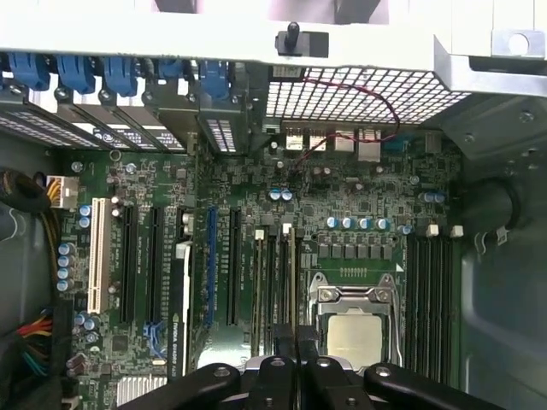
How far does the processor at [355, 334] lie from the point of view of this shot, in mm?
265 millimeters

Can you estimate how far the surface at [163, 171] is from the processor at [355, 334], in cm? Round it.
20 centimeters

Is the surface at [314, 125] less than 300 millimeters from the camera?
yes

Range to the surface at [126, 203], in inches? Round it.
10 inches

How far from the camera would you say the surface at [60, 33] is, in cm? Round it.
12 centimeters

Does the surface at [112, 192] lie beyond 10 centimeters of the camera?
yes

